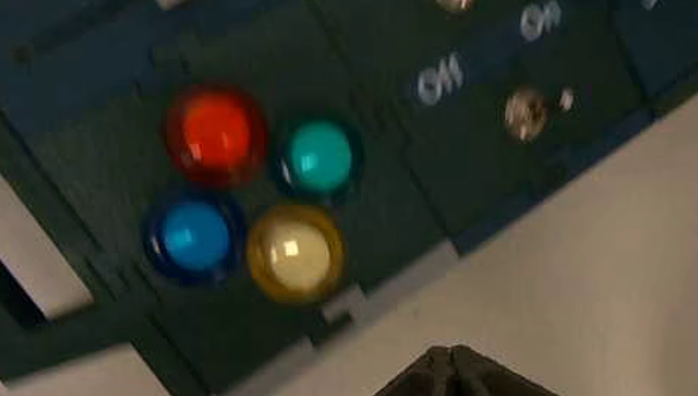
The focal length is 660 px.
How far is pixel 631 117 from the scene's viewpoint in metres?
0.252

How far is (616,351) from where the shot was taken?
1.160 feet

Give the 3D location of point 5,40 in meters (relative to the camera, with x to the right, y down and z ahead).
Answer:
(-0.100, -0.046, 0.205)

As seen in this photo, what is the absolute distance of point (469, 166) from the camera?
0.783ft

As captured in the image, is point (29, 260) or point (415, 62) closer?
point (415, 62)

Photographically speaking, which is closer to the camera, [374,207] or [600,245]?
[374,207]

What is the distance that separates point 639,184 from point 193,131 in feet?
0.834

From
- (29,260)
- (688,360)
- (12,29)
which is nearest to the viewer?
(12,29)

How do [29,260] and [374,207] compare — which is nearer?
[374,207]

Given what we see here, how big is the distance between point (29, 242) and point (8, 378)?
9.8 centimetres

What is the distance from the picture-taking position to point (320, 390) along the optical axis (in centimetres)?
32.0

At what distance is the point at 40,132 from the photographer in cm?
20.8

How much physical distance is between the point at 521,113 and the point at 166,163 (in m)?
0.126

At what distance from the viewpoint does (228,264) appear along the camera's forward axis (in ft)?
0.708

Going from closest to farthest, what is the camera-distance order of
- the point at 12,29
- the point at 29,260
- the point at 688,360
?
the point at 12,29 < the point at 29,260 < the point at 688,360

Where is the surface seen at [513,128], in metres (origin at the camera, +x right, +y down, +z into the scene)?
(0.061, -0.026, 0.242)

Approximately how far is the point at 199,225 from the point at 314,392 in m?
0.143

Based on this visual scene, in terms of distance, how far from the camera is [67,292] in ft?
0.972

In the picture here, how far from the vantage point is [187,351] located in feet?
0.715

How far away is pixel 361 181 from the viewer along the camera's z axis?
0.752 ft

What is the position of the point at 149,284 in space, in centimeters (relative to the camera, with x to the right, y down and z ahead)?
(-6.3, 2.8, 21.4)

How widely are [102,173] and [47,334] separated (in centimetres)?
5.3

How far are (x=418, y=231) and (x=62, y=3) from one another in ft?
0.434
